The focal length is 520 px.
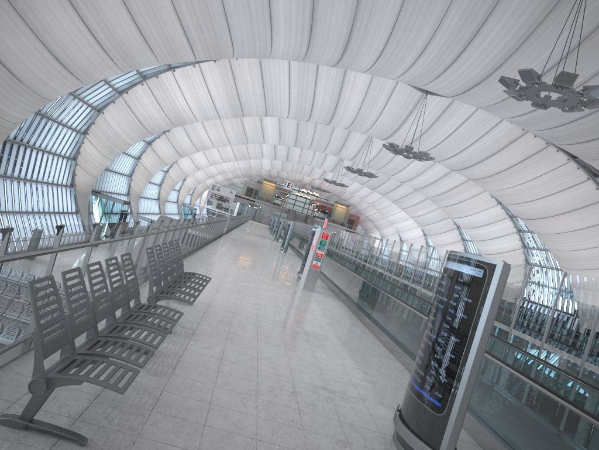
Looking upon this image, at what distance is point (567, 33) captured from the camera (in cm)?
2294

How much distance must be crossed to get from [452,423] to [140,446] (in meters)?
2.41

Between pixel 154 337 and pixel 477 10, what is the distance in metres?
23.3

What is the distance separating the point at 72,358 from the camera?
10.8ft

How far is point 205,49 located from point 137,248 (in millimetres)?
22256

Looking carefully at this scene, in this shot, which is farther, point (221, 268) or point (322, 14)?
point (322, 14)

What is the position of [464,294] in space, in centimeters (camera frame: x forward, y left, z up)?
(441, -141, -59)

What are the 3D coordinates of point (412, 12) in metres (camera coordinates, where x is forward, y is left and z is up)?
(23.74, -5.15, 9.70)

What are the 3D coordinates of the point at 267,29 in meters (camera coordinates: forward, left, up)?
(25.99, 1.63, 9.77)

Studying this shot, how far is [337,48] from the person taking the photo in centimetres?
2752

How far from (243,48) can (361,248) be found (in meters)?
13.4

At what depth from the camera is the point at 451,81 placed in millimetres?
28856

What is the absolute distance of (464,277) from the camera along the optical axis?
447 cm

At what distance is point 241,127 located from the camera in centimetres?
6023

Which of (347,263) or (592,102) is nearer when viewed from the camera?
(592,102)

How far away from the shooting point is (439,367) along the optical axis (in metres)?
4.44

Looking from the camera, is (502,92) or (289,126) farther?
(289,126)

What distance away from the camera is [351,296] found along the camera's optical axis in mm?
14238

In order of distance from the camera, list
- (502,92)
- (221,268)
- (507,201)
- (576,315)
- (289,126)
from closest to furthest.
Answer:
(576,315) → (221,268) → (502,92) → (507,201) → (289,126)

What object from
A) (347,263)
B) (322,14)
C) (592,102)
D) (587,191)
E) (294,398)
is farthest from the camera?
(587,191)

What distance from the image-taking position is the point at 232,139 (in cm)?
6277

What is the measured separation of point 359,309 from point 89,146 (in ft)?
119

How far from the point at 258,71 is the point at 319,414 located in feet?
124
